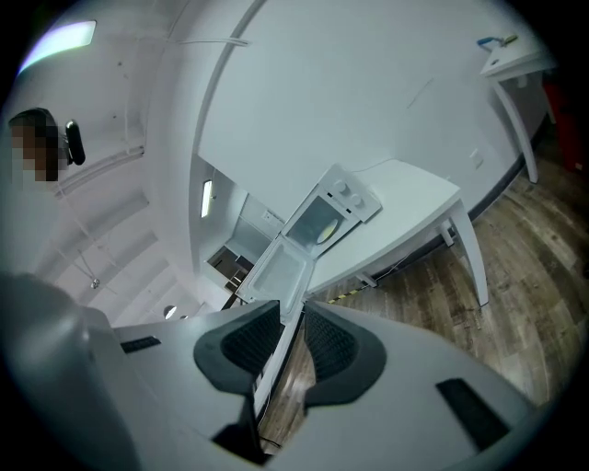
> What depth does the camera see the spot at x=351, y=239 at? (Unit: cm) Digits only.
59.7
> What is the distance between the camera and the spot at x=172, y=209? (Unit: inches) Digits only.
71.1
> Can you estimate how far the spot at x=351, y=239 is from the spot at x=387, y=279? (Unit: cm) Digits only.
94.6
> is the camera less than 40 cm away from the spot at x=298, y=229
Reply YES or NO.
NO
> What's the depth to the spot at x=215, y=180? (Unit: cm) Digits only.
338.7
